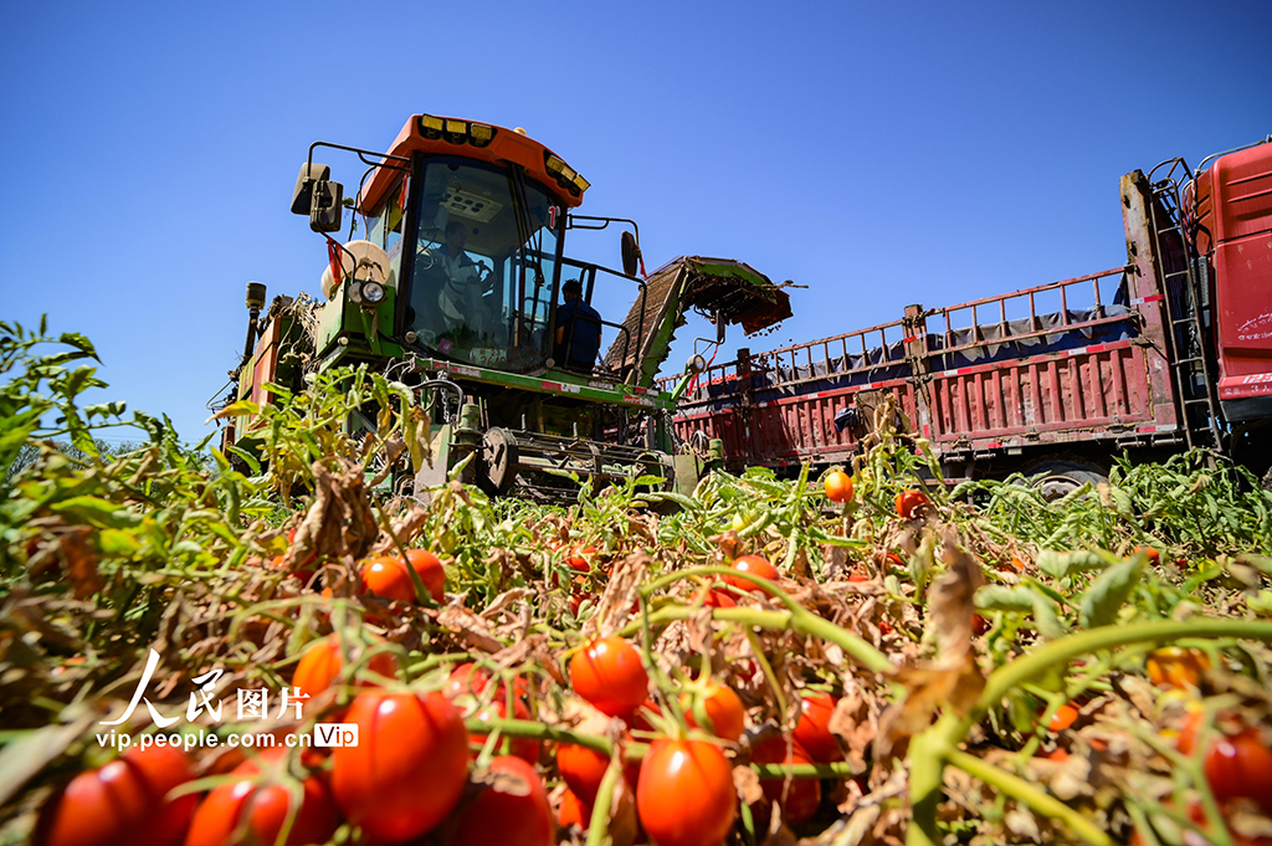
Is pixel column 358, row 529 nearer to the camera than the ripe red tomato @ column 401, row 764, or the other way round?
The ripe red tomato @ column 401, row 764
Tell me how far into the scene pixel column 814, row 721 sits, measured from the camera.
Around 34.3 centimetres
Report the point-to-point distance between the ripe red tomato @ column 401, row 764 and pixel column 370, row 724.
Around 2.0 centimetres
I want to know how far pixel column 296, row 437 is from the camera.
Around 41.8 centimetres
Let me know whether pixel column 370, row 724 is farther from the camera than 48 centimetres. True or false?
False
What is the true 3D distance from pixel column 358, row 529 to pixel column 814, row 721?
Around 24.4 centimetres
